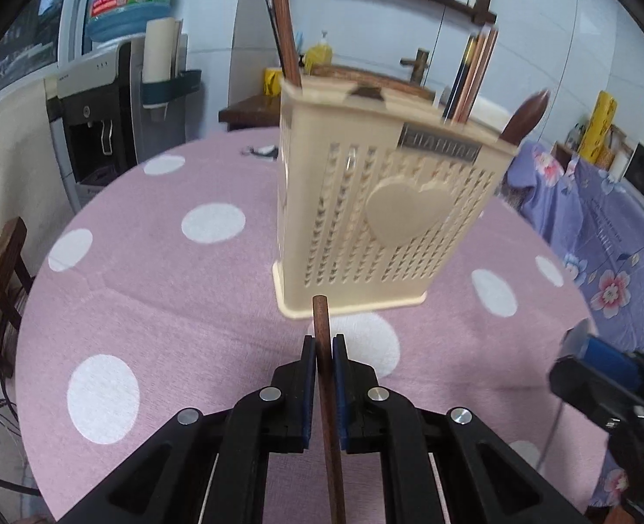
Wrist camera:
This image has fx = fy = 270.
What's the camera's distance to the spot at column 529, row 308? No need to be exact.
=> 25 cm
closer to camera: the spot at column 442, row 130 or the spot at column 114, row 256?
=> the spot at column 442, row 130
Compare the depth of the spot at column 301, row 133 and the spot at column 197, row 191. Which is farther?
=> the spot at column 197, row 191
